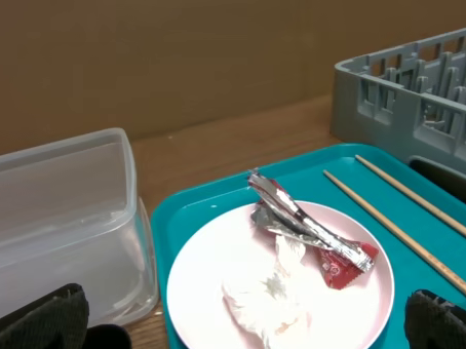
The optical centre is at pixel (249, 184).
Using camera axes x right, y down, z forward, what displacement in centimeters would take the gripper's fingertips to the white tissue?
1.5, 6.6, 17.4
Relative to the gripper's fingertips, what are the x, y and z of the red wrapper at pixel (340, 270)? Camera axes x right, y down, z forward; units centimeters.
7.7, 3.8, 18.2
